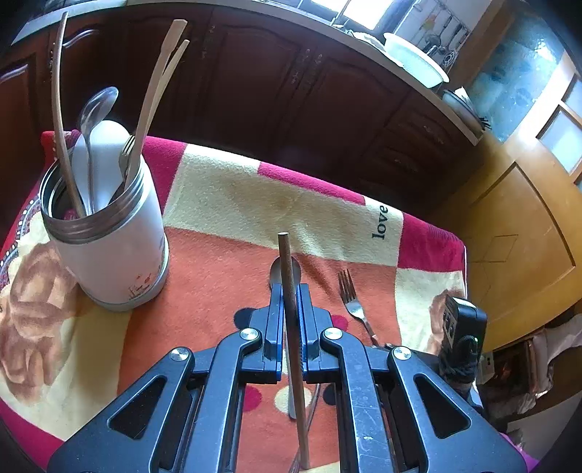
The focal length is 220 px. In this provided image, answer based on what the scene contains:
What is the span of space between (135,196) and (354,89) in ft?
2.912

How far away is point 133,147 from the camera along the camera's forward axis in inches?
4.19

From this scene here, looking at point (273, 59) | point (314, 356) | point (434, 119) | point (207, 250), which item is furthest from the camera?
point (434, 119)

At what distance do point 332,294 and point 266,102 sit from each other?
805mm

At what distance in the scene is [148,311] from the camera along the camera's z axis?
178 millimetres

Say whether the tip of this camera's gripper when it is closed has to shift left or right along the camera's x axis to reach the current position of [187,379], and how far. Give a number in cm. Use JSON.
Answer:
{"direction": "left", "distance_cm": 3.2}

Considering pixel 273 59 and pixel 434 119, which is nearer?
pixel 273 59

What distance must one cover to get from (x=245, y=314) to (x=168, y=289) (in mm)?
82

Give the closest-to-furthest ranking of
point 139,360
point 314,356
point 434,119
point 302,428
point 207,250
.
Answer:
point 314,356 < point 302,428 < point 139,360 < point 207,250 < point 434,119

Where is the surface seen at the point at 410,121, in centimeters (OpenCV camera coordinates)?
(54.0, -51.2, 78.3)

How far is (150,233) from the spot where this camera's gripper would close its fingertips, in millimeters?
106

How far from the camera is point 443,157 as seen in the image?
2.950 feet

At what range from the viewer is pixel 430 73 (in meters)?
0.632

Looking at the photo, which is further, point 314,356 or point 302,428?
point 302,428

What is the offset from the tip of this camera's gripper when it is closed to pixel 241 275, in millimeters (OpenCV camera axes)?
(-50, 6, 110)

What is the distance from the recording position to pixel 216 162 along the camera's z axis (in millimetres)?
247

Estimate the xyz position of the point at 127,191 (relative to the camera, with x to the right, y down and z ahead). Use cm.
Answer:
(-9.3, -2.7, 10.4)

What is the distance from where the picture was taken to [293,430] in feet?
0.533

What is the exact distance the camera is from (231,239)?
0.253 meters

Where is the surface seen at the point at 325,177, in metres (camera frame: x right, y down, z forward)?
(0.186, -0.304, 1.093)

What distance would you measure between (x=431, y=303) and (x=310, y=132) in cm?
81.3

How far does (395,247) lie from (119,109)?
1.187 meters

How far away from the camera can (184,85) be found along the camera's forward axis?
0.680 m

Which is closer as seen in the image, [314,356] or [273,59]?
[314,356]

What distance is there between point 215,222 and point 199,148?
95 mm

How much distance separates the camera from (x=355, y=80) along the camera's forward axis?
2.221 ft

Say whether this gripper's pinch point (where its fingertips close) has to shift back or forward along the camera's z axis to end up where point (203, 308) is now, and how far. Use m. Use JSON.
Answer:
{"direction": "forward", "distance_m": 0.073}
